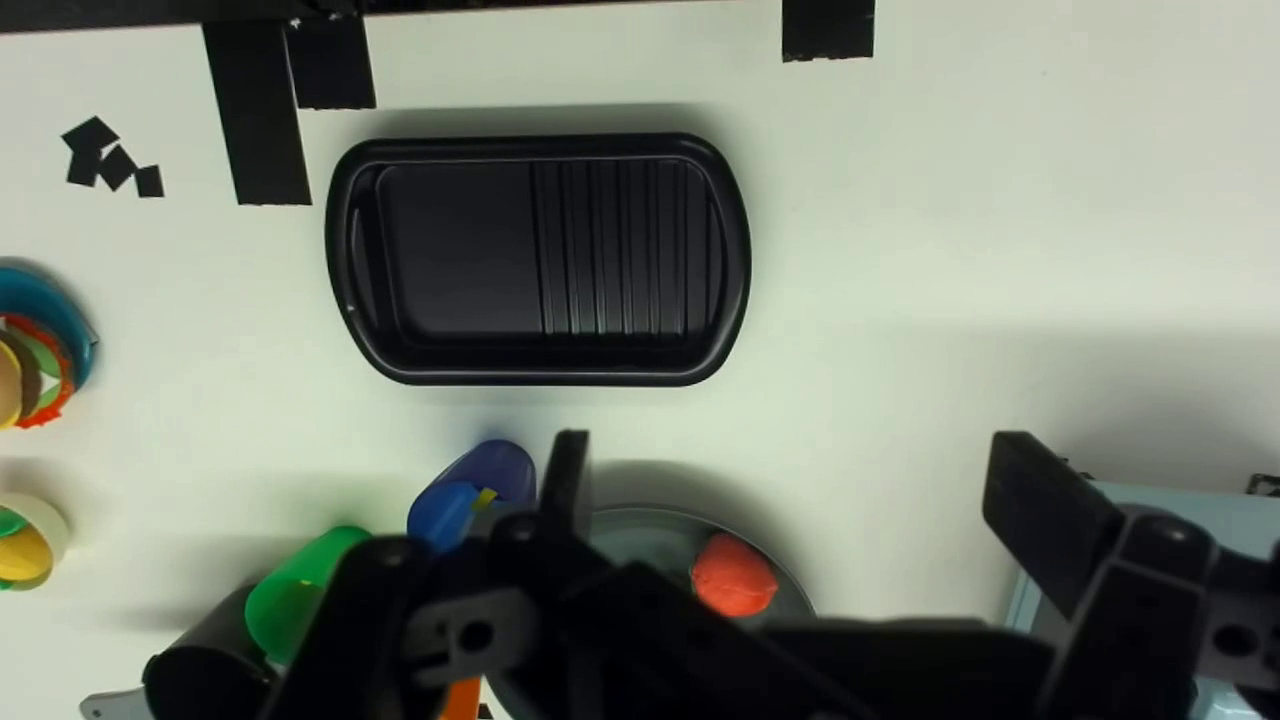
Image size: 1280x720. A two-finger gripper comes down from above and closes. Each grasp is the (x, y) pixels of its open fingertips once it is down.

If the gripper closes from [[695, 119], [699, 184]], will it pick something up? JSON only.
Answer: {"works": false, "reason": "finger_hits_object"}

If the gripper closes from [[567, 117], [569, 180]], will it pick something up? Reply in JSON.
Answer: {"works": true}

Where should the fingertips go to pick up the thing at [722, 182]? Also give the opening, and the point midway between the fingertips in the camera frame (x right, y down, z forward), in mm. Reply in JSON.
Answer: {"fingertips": [[546, 332], [550, 387]], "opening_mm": 39, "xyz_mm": [-63, -1, 487]}

